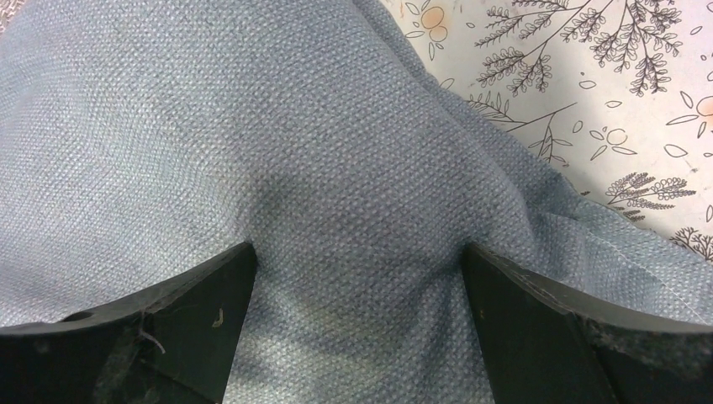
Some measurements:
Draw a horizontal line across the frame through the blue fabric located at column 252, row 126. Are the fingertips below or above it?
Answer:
In the frame, the fingertips are below the blue fabric located at column 252, row 126.
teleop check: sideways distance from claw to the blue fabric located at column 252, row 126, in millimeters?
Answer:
Maybe 42 millimeters to the left.
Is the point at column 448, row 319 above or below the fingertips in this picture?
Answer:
The point at column 448, row 319 appears below the fingertips in the picture.
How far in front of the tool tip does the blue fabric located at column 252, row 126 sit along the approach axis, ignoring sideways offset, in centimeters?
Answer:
3.4 centimeters or so.
